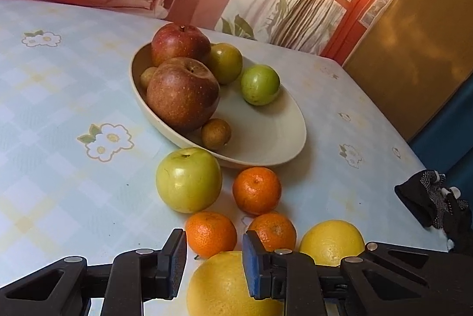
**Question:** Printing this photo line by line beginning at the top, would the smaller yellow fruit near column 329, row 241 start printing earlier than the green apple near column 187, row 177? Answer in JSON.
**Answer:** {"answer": "no"}

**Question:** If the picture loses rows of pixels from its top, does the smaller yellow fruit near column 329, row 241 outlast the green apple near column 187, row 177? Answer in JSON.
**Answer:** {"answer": "yes"}

